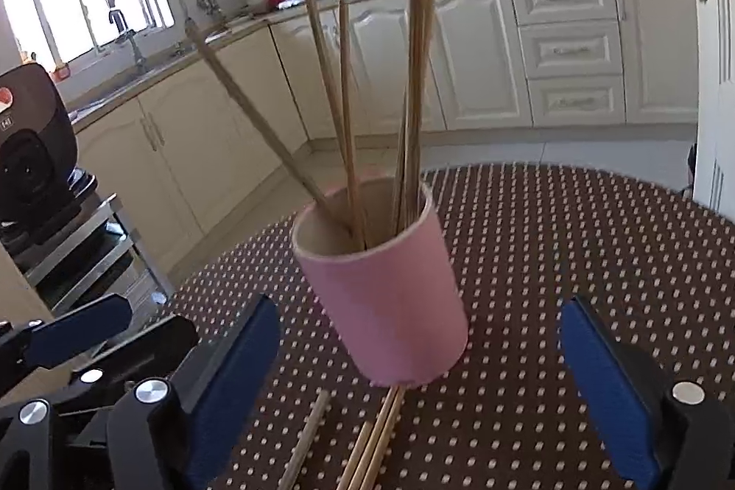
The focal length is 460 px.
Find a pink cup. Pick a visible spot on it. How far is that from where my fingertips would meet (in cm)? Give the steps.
Where the fingertips would meet: at (423, 308), depth ≈ 12.9 cm
Pink cup: at (389, 300), depth ≈ 22.2 cm
Forward = object depth - fingertip depth = 22.2 - 12.9 = 9.3 cm
Right of the fingertips ≈ -1.6 cm
Down from the fingertips ≈ 2.2 cm
Distance = sqrt(forward^2 + right^2 + down^2) = sqrt(9.3^2 + (-1.6)^2 + 2.2^2) = 9.7 cm
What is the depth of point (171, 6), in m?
2.082
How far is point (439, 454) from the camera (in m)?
0.213
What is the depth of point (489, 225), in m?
0.377
